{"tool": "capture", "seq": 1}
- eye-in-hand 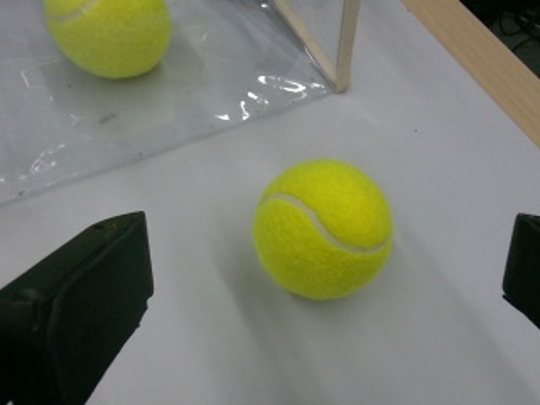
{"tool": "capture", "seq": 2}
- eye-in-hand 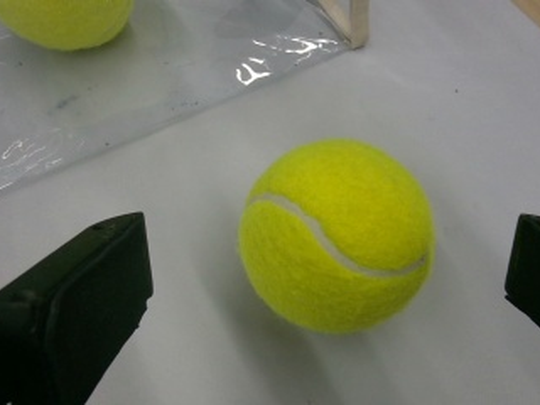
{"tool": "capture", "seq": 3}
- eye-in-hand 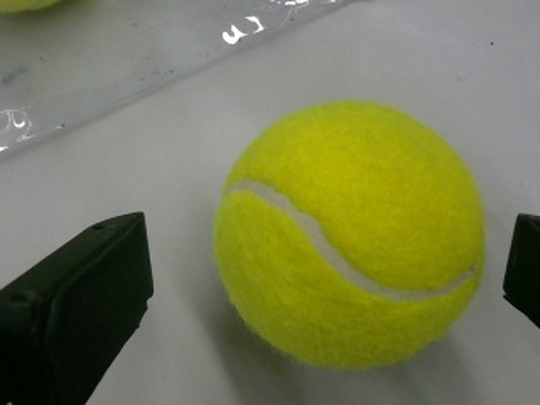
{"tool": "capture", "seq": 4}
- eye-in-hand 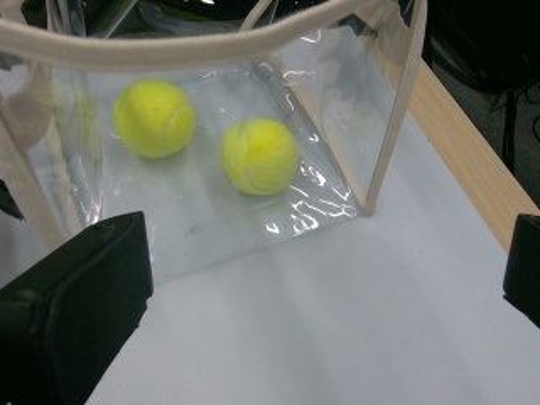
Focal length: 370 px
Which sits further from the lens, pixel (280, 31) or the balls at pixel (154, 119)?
The balls at pixel (154, 119).

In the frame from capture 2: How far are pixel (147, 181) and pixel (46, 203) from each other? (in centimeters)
About 4 cm.

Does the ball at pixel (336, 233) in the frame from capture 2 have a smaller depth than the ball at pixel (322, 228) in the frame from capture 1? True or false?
True.

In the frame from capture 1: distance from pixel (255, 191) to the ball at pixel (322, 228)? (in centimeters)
About 8 cm.

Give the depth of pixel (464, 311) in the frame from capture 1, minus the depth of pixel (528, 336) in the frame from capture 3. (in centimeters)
8 cm.

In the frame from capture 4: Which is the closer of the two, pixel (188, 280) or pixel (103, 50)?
Pixel (103, 50).

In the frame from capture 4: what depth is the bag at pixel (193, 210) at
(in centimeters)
About 33 cm.

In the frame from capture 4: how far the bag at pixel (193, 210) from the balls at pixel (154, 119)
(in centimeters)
About 8 cm.

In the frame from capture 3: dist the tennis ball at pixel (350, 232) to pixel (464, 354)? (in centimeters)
About 8 cm.

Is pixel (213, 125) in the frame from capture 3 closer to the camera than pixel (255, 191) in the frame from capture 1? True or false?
True.

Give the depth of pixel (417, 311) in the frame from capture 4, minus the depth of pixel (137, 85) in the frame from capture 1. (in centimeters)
5 cm.

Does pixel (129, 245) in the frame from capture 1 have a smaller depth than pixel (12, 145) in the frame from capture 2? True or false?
True.

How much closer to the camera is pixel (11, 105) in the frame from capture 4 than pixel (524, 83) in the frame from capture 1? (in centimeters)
18 cm.

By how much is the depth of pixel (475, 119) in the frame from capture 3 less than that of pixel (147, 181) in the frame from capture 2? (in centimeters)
3 cm.

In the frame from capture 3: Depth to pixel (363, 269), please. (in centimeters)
About 6 cm.

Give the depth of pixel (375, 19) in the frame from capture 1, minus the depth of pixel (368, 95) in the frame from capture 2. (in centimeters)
12 cm.

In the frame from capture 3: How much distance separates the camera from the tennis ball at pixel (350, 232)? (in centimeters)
About 7 cm.

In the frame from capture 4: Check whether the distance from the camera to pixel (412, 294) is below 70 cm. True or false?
True.

